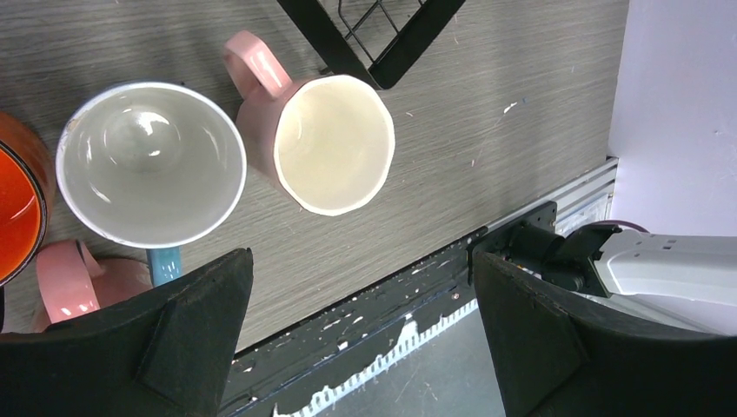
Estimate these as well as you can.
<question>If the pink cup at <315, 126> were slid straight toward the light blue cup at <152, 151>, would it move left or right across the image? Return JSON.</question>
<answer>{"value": "left"}</answer>
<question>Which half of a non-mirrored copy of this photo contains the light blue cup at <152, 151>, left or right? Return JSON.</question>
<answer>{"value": "left"}</answer>
